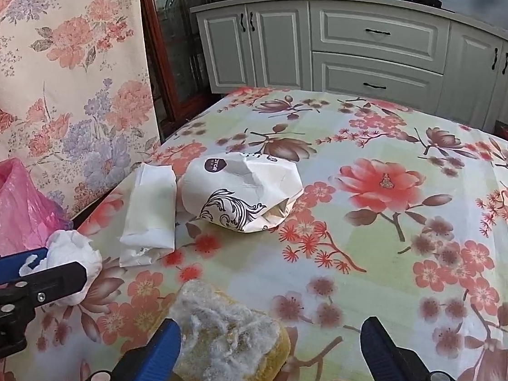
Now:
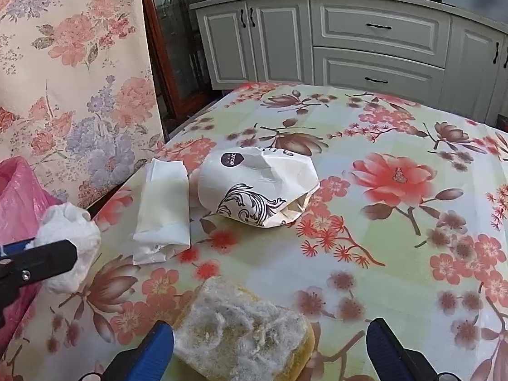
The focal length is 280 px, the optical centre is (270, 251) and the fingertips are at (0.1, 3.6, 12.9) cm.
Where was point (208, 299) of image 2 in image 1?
[186, 301]
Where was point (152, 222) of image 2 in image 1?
[138, 225]
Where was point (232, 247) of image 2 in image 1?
[215, 251]
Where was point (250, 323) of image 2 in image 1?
[224, 326]
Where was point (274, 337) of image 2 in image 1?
[247, 341]
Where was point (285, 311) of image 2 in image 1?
[259, 315]
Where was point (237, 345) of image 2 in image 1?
[211, 347]
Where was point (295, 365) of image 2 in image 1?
[268, 369]
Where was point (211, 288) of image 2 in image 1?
[189, 291]
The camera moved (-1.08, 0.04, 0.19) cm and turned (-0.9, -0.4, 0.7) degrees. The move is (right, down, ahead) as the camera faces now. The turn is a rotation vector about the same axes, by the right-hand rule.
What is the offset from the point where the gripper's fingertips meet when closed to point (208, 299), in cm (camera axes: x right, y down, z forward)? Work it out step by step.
Same point in image 1: (186, 301)
Lens distortion: too large to triangulate
Depth ≈ 13.6 cm
Right of the camera = (x − centre x) × depth / focal length = (208 − 270) × 13.6 / 280 = -3.0 cm
Down from the camera = (y − centre y) × depth / focal length = (299 − 251) × 13.6 / 280 = 2.3 cm
From the fingertips = (right, down, depth) − fingertips = (-3.0, 2.3, 13.6) − (0.1, 3.6, 12.9) = (-3.1, -1.3, 0.7) cm
Would closing now pinch that exact spot? maybe
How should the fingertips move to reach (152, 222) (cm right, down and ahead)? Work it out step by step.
Same point in image 1: (138, 225)
Lens distortion: too large to triangulate
Depth ≈ 18.6 cm
Right of the camera ≈ -8.4 cm
Down from the camera ≈ -2.1 cm
From the fingertips = (right, down, depth) − fingertips = (-8.4, -2.1, 18.6) − (0.1, 3.6, 12.9) = (-8.5, -5.7, 5.7) cm
Would closing now pinch that exact spot? no
